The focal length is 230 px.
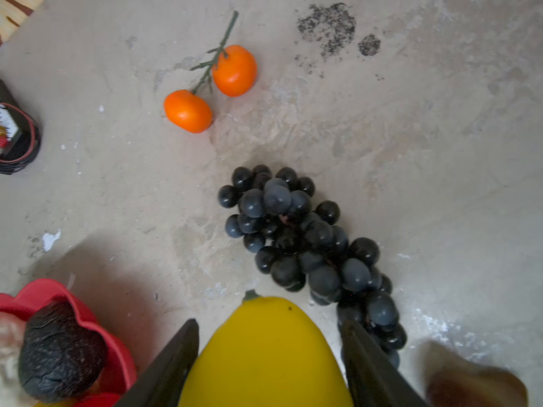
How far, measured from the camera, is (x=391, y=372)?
0.219 feet

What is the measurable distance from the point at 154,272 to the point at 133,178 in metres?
0.102

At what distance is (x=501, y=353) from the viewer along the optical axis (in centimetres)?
16.0

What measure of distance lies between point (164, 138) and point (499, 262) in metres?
0.312

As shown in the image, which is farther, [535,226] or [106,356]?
[106,356]

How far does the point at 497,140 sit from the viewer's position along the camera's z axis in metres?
0.174

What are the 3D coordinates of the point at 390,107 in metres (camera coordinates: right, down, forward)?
(0.101, -0.076, 0.195)

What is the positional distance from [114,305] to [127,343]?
0.039m

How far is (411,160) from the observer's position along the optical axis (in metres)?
0.187

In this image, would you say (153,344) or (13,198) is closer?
(153,344)

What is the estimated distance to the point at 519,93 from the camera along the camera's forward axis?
174mm

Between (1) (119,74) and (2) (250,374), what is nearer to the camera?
(2) (250,374)

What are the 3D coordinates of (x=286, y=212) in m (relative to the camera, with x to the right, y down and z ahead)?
(0.010, 0.006, 0.159)

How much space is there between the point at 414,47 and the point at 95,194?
1.169ft

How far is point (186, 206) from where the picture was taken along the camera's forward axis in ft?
0.769

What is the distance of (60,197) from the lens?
282mm

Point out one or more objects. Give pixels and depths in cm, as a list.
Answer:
- lemon (261, 370): 6.8 cm

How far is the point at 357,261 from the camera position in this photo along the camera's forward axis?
14.0cm
